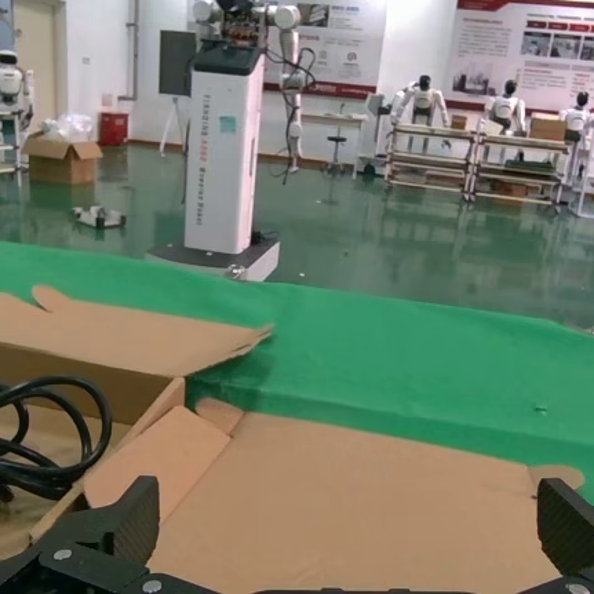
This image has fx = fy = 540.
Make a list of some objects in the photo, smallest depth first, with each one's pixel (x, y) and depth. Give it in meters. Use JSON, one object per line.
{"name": "closed cardboard box", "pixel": [50, 161], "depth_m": 5.156}
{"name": "closed cardboard box", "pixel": [542, 128], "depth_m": 6.064}
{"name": "white humanoid robot", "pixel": [507, 110], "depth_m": 6.188}
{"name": "white humanoid robot", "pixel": [425, 99], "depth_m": 6.356}
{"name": "metal shelf rack", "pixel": [403, 168], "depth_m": 6.565}
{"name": "red box", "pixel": [113, 127], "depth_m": 6.925}

